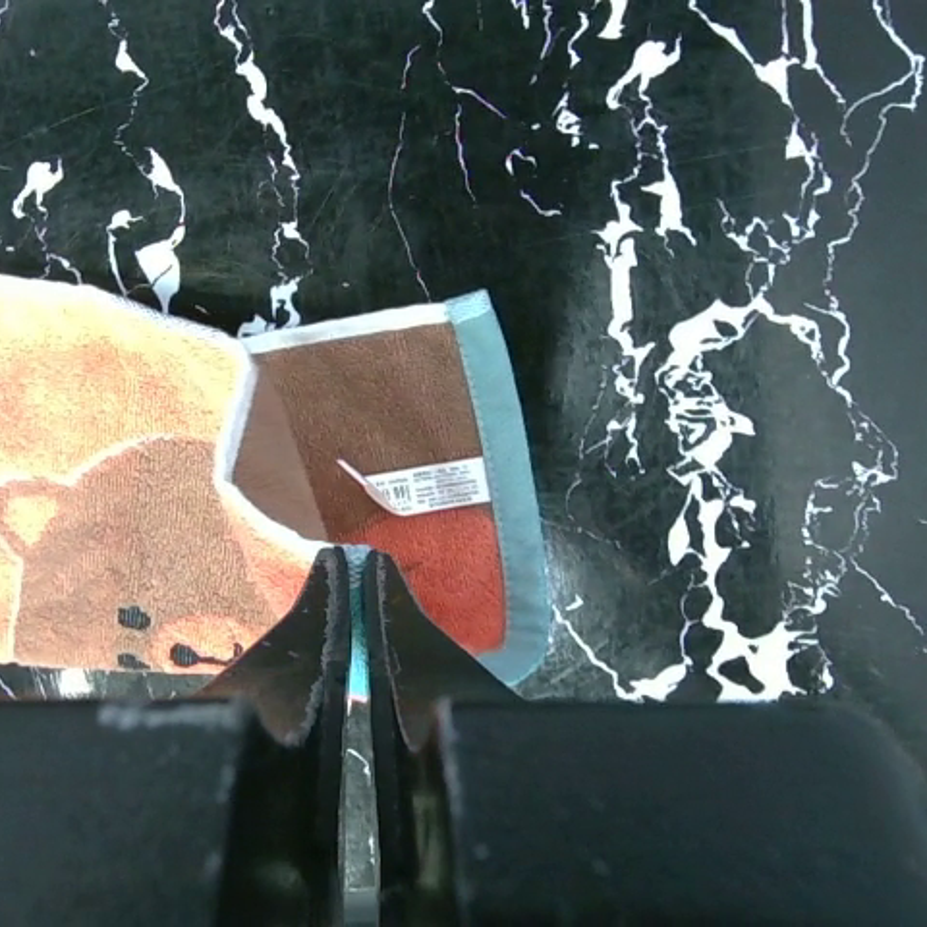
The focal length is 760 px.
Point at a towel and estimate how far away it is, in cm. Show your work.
Position in the image: (0, 468)
Endpoints: (138, 306), (146, 670)
Size in pixels = √((146 - 138)² + (670 - 306)²) = 364 px
Physical size ≈ 13.0 cm
Depth = focal length × physical size / size in pixels = 760 × 13.0 / 364 = 27.1 cm
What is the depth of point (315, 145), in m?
0.230
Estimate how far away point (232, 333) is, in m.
0.250
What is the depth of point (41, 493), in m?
0.267
